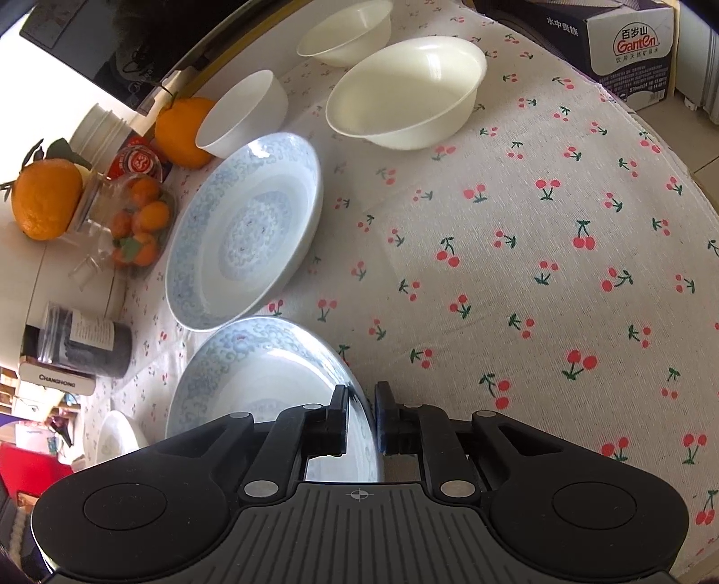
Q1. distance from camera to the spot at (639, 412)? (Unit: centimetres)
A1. 10.9 cm

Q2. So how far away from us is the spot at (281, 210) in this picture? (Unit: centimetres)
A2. 26.5 cm

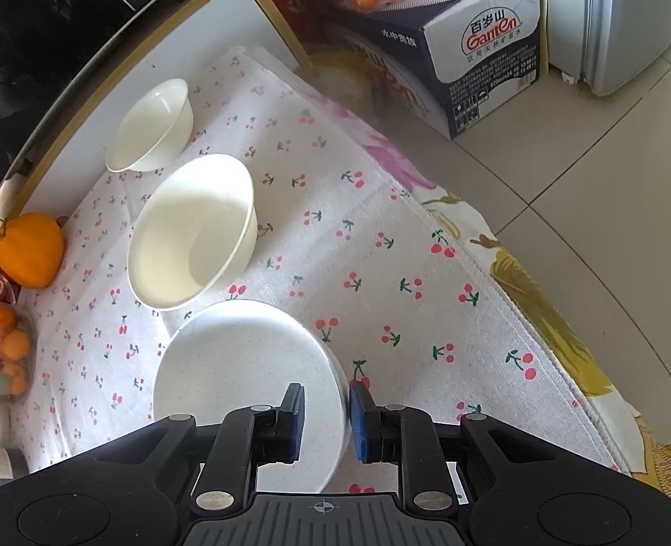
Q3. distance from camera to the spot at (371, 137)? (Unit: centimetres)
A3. 27.1 cm

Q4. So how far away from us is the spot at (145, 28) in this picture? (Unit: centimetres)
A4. 34.6 cm

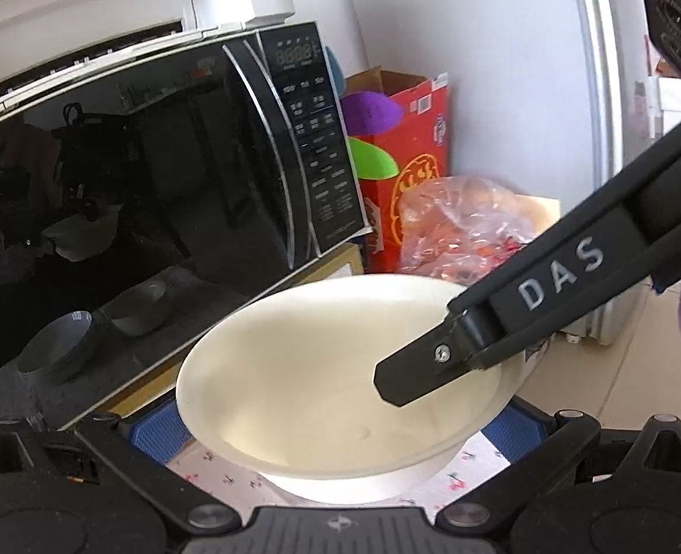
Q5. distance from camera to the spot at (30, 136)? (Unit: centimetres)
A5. 24.5 cm

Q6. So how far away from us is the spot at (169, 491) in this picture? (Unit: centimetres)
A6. 6.5 cm

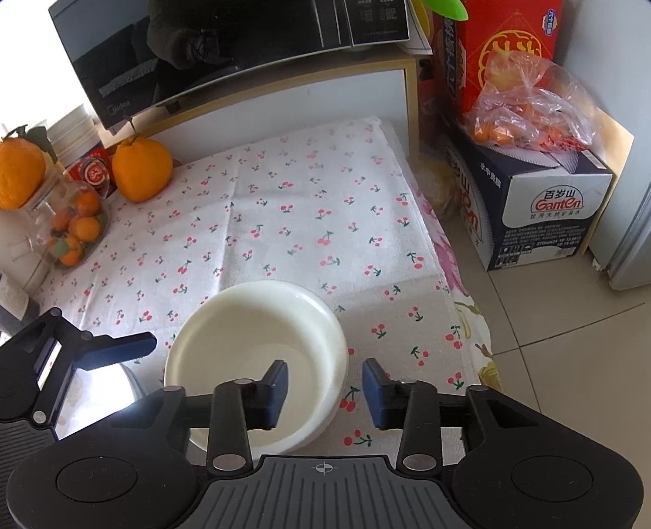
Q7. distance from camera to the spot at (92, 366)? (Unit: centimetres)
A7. 14.9 cm

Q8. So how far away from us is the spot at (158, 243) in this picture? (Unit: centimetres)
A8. 36.4 cm

